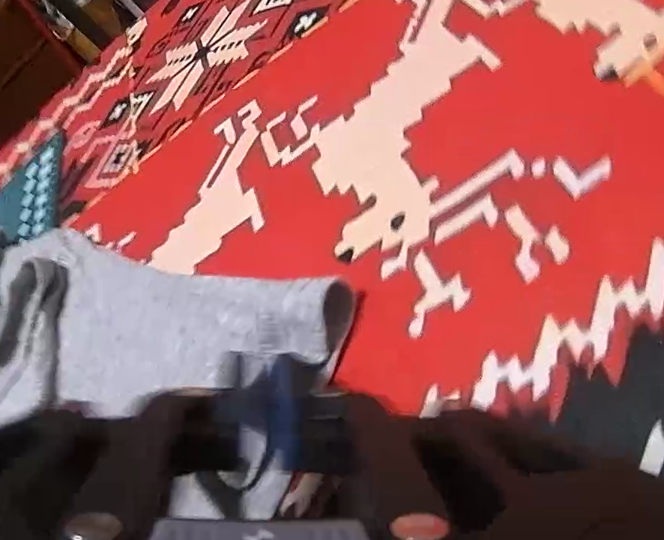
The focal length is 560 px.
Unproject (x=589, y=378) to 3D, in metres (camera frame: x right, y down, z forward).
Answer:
(0.067, 0.029, 0.132)

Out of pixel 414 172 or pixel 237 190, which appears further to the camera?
pixel 237 190

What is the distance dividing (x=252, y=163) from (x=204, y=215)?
0.104ft

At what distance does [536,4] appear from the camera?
0.652 ft

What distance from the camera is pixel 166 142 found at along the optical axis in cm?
29.4

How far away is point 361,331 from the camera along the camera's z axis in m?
0.175

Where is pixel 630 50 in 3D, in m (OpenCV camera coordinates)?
(0.109, -0.074, 0.166)

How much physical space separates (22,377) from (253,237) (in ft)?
0.461

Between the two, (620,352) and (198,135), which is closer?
(620,352)

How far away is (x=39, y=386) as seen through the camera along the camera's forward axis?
23.0 cm

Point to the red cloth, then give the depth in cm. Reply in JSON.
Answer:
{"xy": [503, 112], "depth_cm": 18.5}

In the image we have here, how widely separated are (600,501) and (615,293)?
9.1 cm

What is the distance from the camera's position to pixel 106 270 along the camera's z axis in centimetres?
24.9

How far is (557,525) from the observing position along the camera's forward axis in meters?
0.057

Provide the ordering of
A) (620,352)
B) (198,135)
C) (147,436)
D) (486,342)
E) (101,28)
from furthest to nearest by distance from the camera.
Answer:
(101,28), (198,135), (486,342), (620,352), (147,436)

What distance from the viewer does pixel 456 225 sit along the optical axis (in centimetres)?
17.5

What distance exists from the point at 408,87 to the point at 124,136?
0.199 metres

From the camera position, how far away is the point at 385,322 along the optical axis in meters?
0.172

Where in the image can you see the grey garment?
(144, 329)
